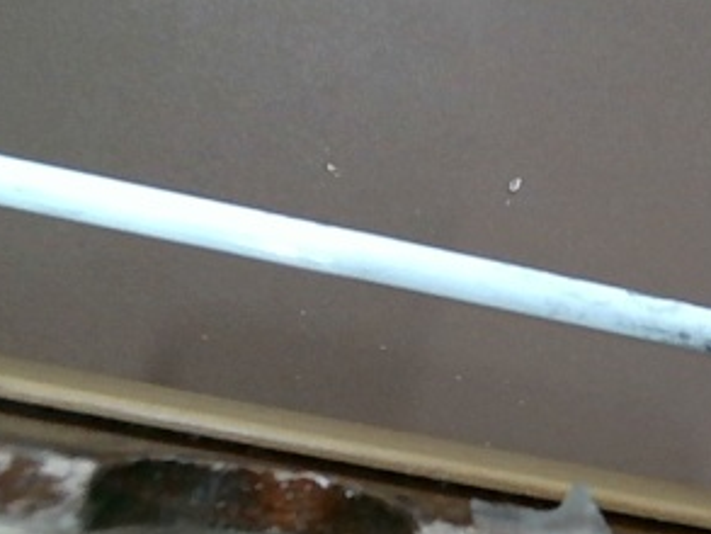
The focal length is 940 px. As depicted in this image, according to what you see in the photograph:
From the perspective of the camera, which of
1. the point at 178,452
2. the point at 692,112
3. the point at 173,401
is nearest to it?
the point at 178,452

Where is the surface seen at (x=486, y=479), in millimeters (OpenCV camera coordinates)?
(18, 30, 128)

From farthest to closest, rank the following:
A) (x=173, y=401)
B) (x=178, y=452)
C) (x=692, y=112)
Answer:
1. (x=692, y=112)
2. (x=173, y=401)
3. (x=178, y=452)

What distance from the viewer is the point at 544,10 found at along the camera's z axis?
0.280m

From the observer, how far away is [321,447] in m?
0.128

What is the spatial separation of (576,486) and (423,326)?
0.536ft

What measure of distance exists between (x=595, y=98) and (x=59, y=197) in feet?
0.592

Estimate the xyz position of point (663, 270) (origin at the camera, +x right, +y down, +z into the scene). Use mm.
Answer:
(94, 1, 280)

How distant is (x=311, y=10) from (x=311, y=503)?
0.634 feet

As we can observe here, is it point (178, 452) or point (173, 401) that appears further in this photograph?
point (173, 401)

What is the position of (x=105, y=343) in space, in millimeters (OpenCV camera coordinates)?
(-72, 23, 289)

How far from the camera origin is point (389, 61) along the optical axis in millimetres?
283

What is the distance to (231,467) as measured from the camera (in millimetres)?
121

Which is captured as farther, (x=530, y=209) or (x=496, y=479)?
(x=530, y=209)

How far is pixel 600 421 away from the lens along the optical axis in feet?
0.924

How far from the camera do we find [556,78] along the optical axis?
28.1 centimetres

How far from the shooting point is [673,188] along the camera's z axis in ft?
0.916

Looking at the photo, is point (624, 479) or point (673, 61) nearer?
point (624, 479)

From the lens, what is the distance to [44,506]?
0.109 meters

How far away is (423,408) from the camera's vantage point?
0.284m

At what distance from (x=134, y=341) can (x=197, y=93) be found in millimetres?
74

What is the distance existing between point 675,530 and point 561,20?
19.0 cm
